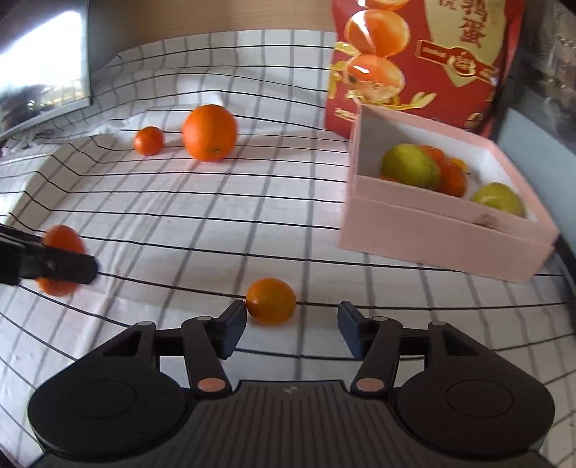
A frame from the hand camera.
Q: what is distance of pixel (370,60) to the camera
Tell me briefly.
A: Looks like 28.2 centimeters.
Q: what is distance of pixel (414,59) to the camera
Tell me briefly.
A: Looks like 25.3 centimeters.
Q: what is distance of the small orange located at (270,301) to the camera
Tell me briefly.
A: Looks like 13.1 centimeters.
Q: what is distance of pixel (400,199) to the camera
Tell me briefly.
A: Looks like 17.0 centimeters.
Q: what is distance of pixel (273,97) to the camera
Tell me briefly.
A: Looks like 37.2 centimeters.
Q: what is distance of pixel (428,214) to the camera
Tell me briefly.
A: Looks like 16.9 centimeters.
